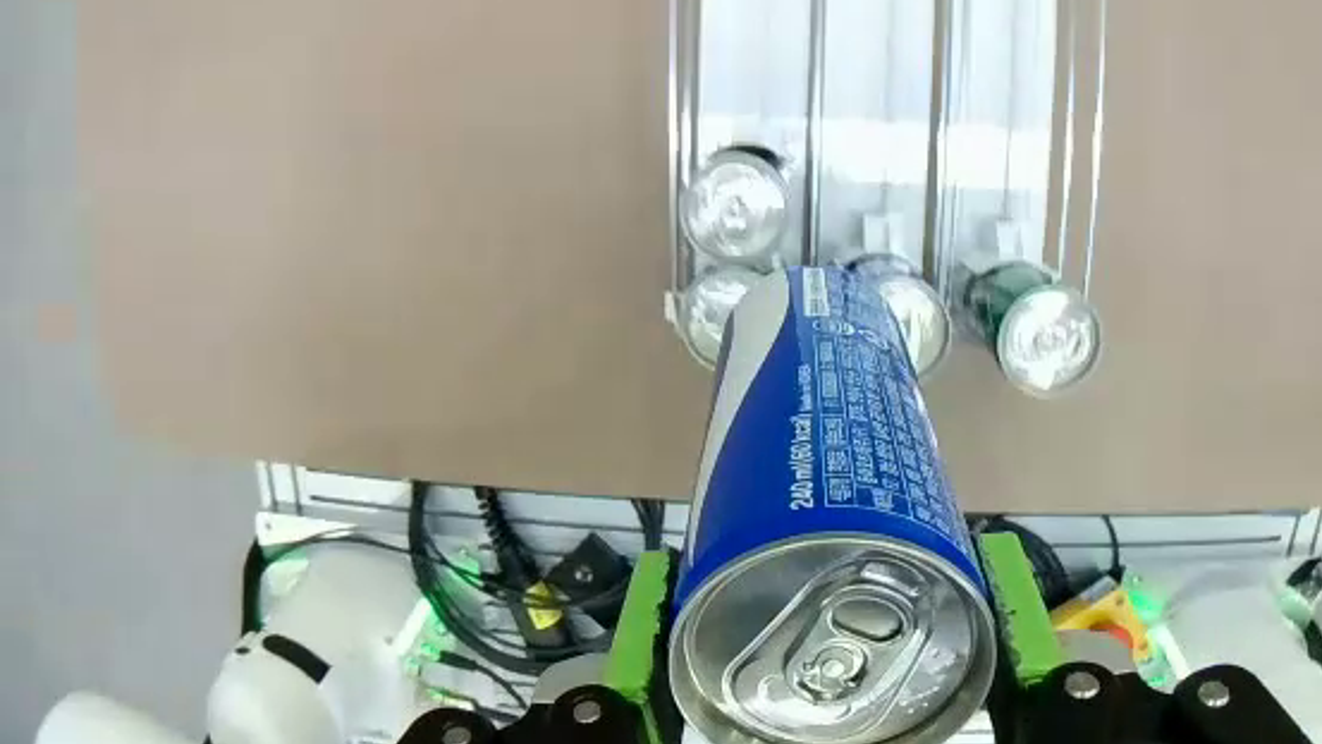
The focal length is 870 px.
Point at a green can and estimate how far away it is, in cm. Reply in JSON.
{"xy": [1033, 319], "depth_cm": 38.9}
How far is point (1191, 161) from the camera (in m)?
0.504
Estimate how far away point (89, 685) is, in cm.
179.1
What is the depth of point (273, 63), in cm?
50.3
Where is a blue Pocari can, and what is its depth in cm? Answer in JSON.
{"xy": [830, 642], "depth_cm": 12.1}
